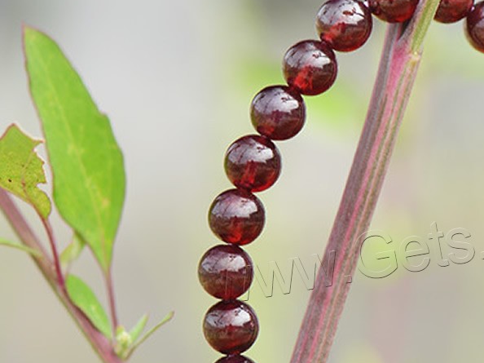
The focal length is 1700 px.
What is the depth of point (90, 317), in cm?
22.5
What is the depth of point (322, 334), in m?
0.22
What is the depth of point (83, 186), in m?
0.24
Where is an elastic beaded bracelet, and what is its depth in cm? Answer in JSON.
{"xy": [247, 223], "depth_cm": 22.9}
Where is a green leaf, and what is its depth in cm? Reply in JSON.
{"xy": [77, 147], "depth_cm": 23.6}
